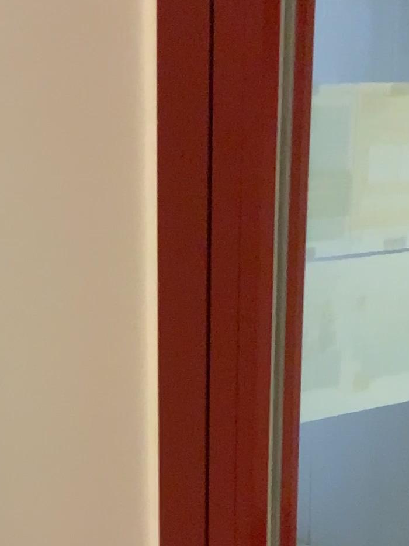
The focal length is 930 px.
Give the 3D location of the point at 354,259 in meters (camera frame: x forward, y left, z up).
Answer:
(1.73, -0.27, 0.02)

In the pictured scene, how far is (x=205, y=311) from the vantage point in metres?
0.81

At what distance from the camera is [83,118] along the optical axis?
0.80 m

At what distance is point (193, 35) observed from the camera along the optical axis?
0.79 meters

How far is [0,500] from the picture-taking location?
31.0 inches

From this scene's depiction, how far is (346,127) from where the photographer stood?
1.71 m

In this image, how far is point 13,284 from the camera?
77 centimetres

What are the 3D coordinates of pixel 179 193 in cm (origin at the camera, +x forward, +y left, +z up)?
(83, 2, 7)

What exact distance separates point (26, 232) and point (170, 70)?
0.62 feet

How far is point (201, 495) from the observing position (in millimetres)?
846

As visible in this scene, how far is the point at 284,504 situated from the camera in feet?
2.76

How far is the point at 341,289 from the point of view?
174 centimetres

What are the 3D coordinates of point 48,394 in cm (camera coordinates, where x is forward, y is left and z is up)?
(81, 14, -11)
